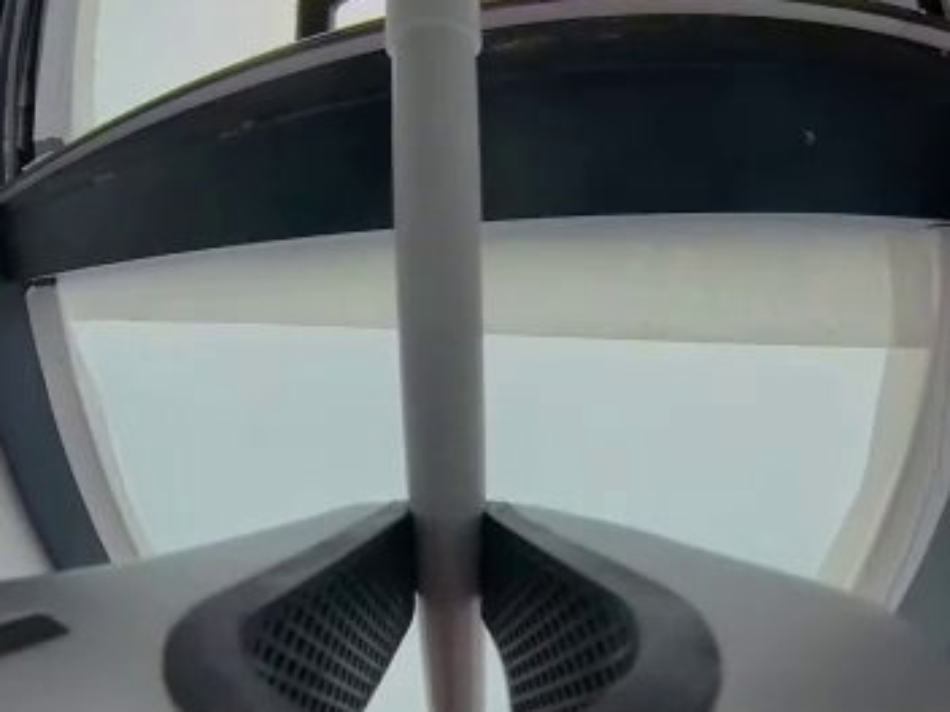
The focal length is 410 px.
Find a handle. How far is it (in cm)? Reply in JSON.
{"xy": [433, 171], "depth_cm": 9.6}
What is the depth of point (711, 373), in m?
0.22
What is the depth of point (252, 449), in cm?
33.0
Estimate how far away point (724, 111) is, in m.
0.15
